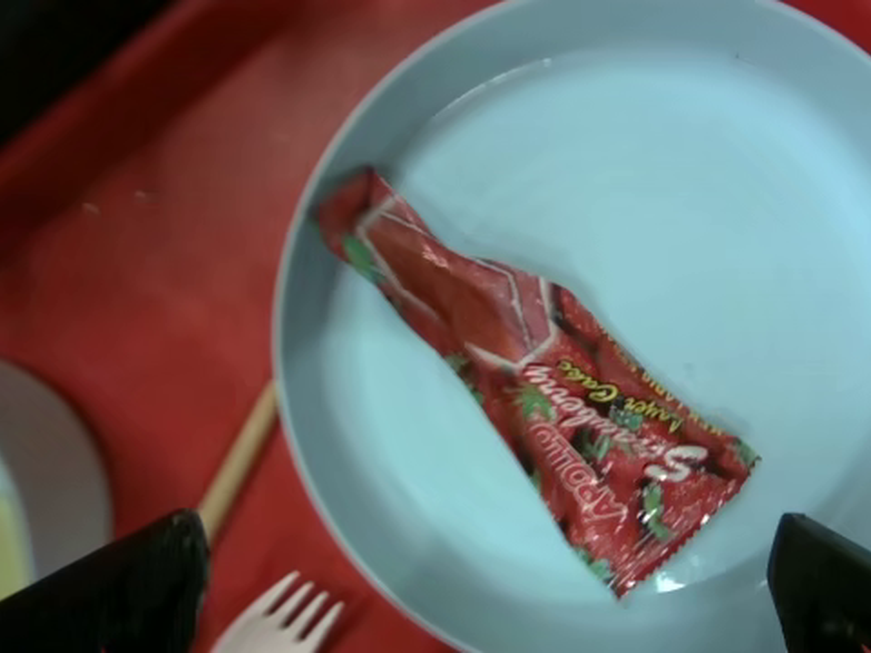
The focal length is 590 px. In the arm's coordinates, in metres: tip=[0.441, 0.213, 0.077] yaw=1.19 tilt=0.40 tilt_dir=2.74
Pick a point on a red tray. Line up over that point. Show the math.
Red tray: pixel (97, 254)
Where the gripper would land: (486, 437)
Offset right in the image ≈ -0.118 m
Offset up in the image ≈ 0.053 m
Image right, in the arm's axes = (cos(yaw), sin(yaw)) = (cos(1.19), sin(1.19)) = (0.372, 0.928)
Image up, in the arm's axes = (-sin(yaw), cos(yaw)) = (-0.928, 0.372)
Move = offset right × image right + offset up × image up = -0.118 × (0.372, 0.928) + 0.053 × (-0.928, 0.372) = (-0.093, -0.090) m
New position = tip + move = (0.441, 0.213) + (-0.093, -0.090) = (0.348, 0.123) m
Length of the move = √((-0.093)² + (-0.090)²) = 0.129 m
Lined up to begin with (within 0.02 m)? 0.129 ≥ 0.02, so no
